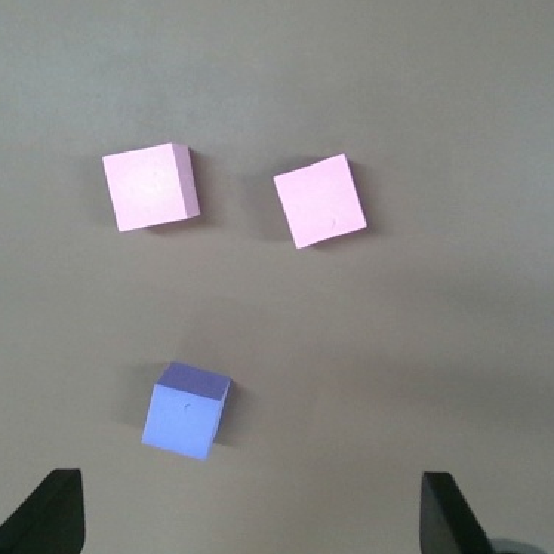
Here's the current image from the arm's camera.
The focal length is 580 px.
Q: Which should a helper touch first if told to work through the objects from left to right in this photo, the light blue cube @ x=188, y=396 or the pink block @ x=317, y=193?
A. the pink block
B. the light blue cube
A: B. the light blue cube
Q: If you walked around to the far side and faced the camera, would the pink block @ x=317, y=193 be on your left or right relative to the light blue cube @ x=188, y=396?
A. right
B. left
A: B. left
